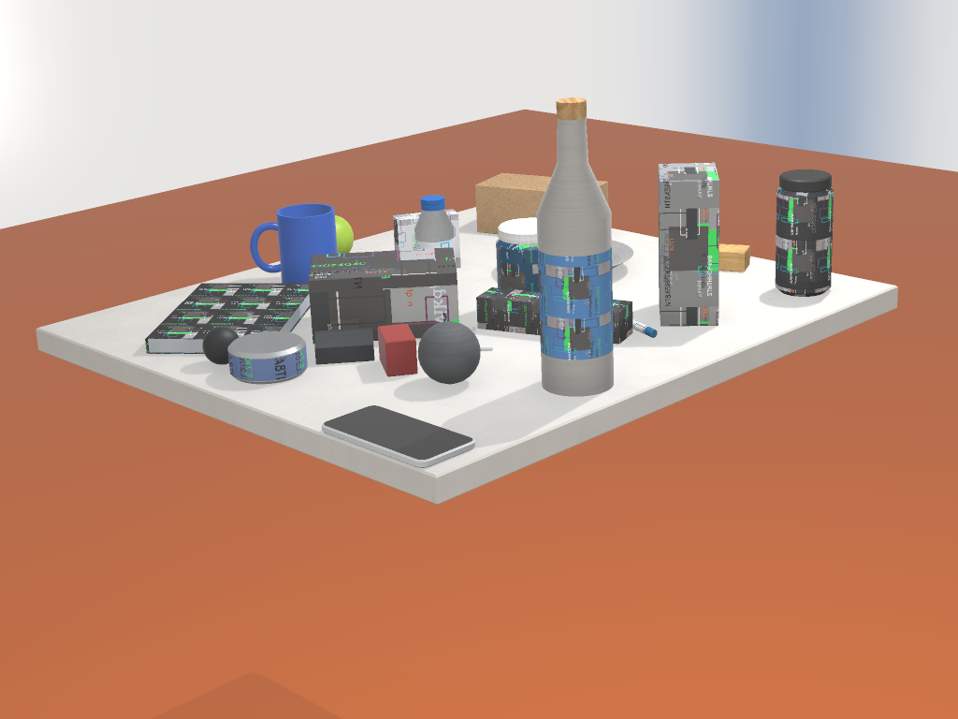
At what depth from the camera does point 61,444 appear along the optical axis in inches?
167.87

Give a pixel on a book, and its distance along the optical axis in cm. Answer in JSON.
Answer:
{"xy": [229, 312], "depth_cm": 201.0}

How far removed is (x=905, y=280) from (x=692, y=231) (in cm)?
357.3

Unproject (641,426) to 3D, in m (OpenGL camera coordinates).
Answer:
(0.406, -0.167, -4.216)

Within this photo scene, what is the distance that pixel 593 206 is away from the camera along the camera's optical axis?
168.8 centimetres

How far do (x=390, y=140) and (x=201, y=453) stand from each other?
3.758m

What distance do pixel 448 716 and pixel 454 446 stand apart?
1448 millimetres

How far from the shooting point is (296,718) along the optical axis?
116.63 inches

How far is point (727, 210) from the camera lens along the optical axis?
245.79 inches

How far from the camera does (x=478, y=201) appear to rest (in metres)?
2.374

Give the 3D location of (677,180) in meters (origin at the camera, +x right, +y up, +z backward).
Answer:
(0.224, 0.202, -1.895)

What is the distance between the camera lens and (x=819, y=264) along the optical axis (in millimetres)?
2020

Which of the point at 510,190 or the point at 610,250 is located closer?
the point at 610,250

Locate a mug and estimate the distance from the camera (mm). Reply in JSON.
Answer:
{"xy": [298, 239], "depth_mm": 2125}

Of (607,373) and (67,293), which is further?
(67,293)

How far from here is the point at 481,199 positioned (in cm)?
237.1

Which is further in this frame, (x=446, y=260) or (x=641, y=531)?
(x=641, y=531)

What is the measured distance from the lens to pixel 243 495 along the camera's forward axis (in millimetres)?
3906

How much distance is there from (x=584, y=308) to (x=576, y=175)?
135 mm
